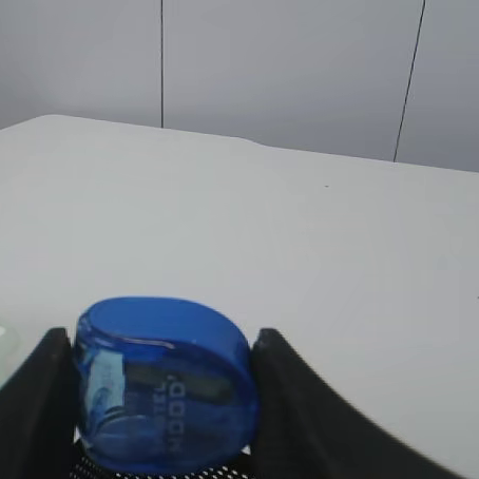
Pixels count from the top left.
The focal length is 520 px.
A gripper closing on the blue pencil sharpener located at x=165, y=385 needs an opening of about 35 mm.
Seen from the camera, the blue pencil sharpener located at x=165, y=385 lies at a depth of 103 mm.
